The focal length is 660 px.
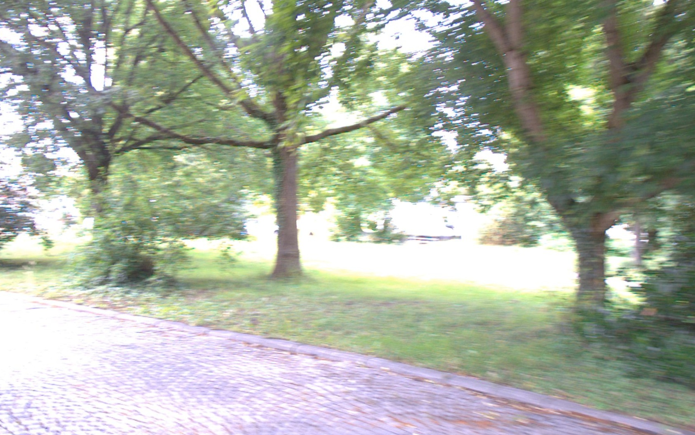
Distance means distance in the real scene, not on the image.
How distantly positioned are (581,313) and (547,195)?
1.43 m

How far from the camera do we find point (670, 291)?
5997 mm

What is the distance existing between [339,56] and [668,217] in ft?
15.1

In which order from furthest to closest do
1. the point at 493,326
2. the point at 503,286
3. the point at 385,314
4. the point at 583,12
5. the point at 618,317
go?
the point at 503,286, the point at 385,314, the point at 493,326, the point at 618,317, the point at 583,12

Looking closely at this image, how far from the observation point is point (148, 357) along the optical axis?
7.19 m

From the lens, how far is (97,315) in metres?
9.97

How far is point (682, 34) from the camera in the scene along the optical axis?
5.93 m

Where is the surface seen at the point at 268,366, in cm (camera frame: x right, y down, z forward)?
(-82, 148, 689)

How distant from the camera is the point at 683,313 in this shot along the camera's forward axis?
5.90m

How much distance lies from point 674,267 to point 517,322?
3.47 metres

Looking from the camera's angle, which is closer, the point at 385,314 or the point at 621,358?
the point at 621,358

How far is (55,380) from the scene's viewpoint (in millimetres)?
6095

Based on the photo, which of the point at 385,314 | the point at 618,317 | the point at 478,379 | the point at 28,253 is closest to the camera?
the point at 478,379

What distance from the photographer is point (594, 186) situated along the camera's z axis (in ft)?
21.7

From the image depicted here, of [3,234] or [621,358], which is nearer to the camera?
[621,358]

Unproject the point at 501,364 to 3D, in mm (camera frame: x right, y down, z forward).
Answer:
(1507, 1372, 6479)

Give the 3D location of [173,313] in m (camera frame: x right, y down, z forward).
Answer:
(-2.60, 1.37, 9.89)

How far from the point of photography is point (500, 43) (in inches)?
286

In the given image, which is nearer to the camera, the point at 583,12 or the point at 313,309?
the point at 583,12

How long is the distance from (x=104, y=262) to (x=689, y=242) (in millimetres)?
10434

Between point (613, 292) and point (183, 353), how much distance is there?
4.96m

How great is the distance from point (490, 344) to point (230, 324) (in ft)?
11.7

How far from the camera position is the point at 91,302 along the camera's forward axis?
36.4ft
